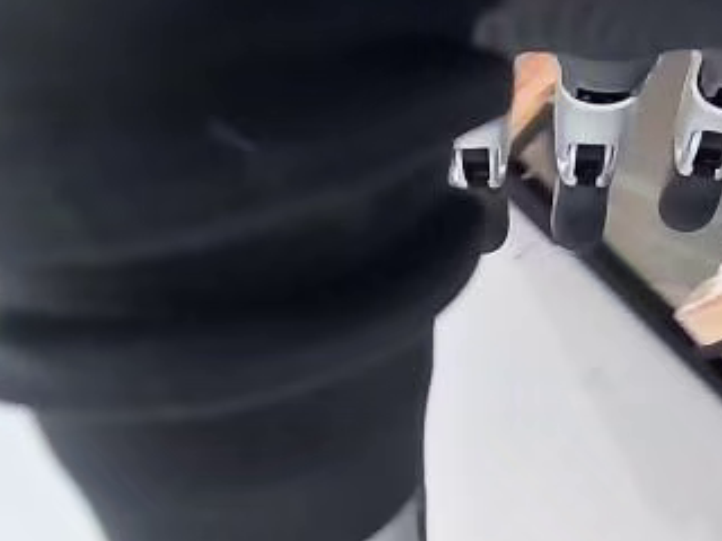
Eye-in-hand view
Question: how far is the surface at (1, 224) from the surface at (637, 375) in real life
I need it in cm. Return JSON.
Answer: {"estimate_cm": 82.0}

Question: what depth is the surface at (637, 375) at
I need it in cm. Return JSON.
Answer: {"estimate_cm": 78.5}

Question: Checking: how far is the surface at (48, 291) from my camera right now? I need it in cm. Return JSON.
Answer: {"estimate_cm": 6.7}

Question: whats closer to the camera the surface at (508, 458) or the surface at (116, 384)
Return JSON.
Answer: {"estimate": "surface at (116, 384)"}

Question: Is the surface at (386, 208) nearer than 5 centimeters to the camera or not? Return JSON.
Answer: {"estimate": false}

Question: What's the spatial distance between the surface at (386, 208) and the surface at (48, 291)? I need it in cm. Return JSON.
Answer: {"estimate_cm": 3.2}

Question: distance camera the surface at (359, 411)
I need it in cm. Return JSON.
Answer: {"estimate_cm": 7.7}

